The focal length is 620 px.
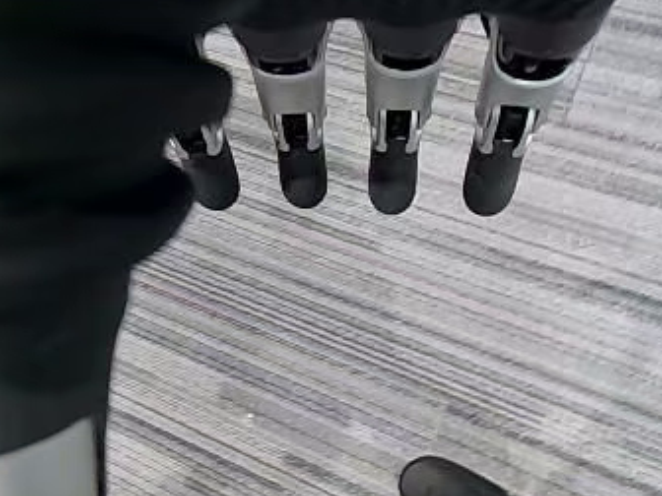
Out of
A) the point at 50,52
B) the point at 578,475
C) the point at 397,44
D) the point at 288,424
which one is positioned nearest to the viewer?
the point at 50,52

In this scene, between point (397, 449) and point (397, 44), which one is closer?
point (397, 44)

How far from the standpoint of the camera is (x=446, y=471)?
562 mm

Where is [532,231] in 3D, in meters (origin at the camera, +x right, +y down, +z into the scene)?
(0.198, -0.015, 0.613)

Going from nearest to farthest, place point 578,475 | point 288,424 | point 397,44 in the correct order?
point 397,44 → point 578,475 → point 288,424

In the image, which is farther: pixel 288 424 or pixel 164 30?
pixel 288 424

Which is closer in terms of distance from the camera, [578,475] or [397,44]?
[397,44]

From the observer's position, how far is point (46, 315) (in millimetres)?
63

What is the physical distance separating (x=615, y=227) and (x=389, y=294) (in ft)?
0.731

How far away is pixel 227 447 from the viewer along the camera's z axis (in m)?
0.634

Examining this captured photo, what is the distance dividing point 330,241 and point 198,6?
0.601 metres

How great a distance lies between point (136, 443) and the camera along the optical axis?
2.189 ft

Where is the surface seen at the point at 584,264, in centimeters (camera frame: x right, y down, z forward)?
(24.1, 1.7, 59.1)

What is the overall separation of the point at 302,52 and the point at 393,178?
0.057 meters

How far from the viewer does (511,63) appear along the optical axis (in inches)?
5.24

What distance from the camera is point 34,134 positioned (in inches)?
2.28

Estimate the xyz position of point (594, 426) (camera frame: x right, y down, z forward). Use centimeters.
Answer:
(24.1, 16.2, 54.6)

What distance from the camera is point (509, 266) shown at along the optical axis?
0.609 metres

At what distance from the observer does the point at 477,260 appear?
61.9 cm

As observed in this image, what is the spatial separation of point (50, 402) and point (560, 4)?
0.090m

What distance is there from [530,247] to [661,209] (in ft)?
0.392

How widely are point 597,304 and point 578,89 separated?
0.707ft

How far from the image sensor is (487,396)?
57.8cm
